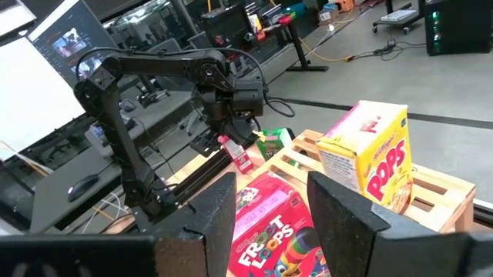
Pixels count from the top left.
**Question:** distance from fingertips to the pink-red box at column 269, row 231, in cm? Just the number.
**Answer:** 8.9

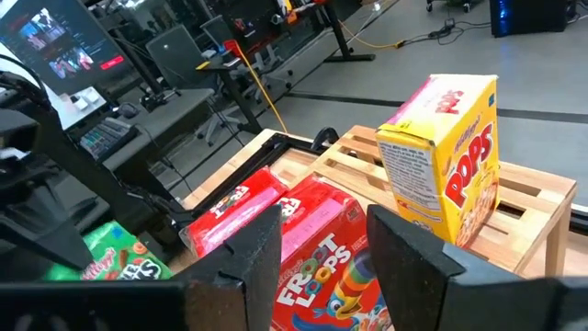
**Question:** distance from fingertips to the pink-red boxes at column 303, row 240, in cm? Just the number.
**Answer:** 4.6

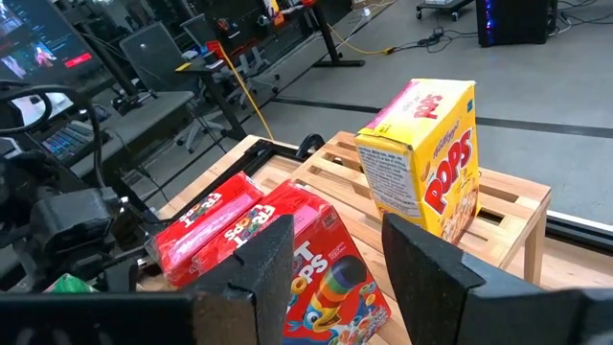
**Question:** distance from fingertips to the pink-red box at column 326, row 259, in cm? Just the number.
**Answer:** 6.3

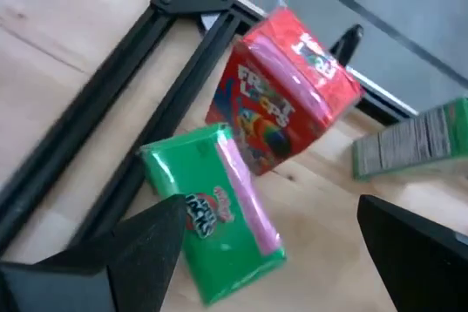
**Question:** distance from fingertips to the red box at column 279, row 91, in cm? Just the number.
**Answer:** 7.7

